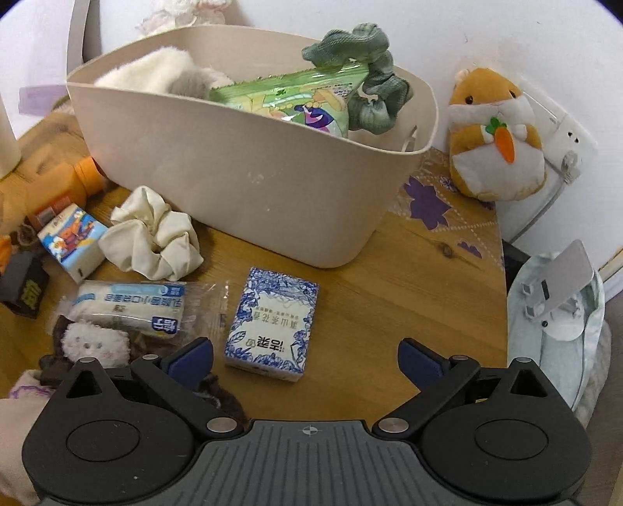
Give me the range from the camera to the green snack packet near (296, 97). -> roughly 168 millimetres
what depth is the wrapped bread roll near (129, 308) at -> roughly 149 millimetres
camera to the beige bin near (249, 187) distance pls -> roughly 159 millimetres
